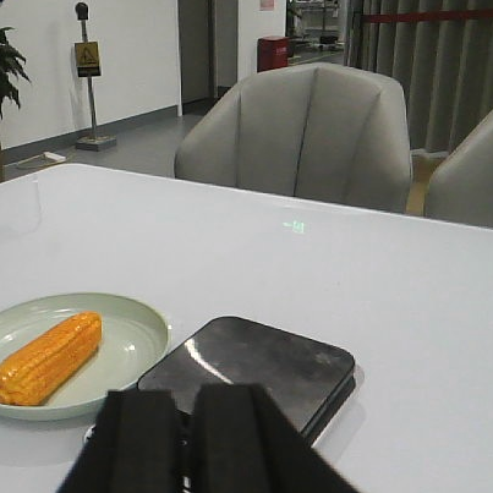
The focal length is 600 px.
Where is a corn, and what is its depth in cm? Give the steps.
Pixel: (26, 378)
Endpoints: (34, 339), (63, 381)
Span in the image = √((63 − 34)² + (381 − 339)²) = 51 px
Physical span ≈ 4.4 cm
Depth = focal length × physical span ÷ span in the image = 600 × 4.4 ÷ 51 = 51.8 cm
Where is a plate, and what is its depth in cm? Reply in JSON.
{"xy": [135, 333], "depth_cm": 59.6}
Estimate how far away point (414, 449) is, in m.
0.443
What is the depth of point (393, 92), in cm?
114.4
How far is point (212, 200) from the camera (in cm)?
99.3
